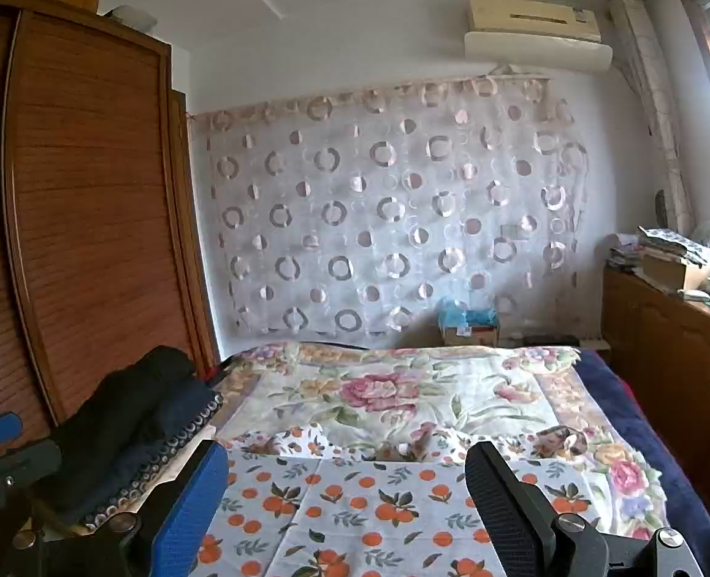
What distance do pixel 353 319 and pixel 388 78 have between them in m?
1.402

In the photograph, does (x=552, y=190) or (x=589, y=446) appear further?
(x=552, y=190)

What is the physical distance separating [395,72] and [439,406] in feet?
5.838

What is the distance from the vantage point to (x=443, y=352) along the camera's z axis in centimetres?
142.0

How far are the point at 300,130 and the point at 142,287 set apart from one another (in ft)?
4.429

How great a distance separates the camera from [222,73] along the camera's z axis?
2051 mm

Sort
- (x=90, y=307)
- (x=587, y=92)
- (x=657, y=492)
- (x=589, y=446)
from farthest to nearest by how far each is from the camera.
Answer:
(x=587, y=92), (x=90, y=307), (x=589, y=446), (x=657, y=492)

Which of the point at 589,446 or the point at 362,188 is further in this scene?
the point at 362,188

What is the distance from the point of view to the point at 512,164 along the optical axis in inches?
74.54

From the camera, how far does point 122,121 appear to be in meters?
0.974

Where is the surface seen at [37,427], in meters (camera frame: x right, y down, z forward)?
(-0.753, 0.290, 0.634)

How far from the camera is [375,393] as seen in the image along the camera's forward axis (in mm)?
1132

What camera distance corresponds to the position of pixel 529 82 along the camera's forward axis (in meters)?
1.780

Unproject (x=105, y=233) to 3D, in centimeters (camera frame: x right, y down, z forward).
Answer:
(-70.5, -18.5, 92.9)

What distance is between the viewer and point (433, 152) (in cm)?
196.0

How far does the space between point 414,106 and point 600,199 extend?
1154 mm

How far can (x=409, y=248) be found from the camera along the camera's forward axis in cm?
208.0

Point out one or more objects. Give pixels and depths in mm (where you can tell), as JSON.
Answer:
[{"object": "brown slatted wardrobe", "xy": [42, 235], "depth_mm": 697}, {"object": "orange-print white bedsheet", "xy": [349, 573]}]
